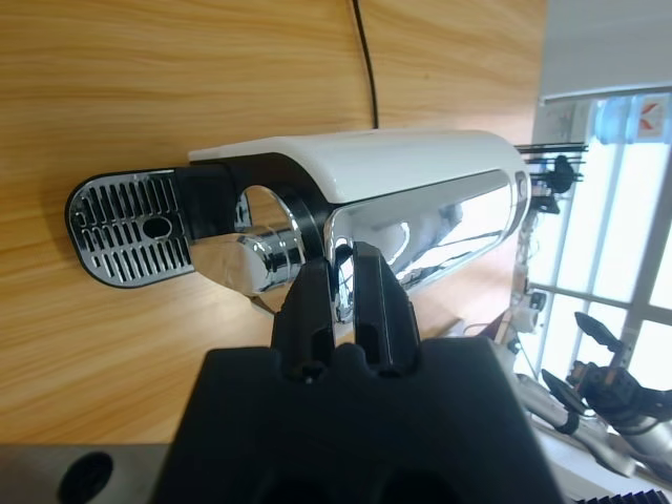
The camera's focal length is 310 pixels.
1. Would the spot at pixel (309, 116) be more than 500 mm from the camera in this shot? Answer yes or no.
No
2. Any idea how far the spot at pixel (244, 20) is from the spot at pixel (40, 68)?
Between the spot at pixel (244, 20) and the spot at pixel (40, 68), the distance is 158 mm.
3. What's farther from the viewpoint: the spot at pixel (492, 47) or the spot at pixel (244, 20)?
When the spot at pixel (492, 47) and the spot at pixel (244, 20) are compared by camera distance, the farther is the spot at pixel (492, 47).
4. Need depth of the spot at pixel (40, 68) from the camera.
In camera coordinates, the spot at pixel (40, 68) has a depth of 189 mm.
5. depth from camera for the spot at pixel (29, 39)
The spot at pixel (29, 39) is at a depth of 182 mm.
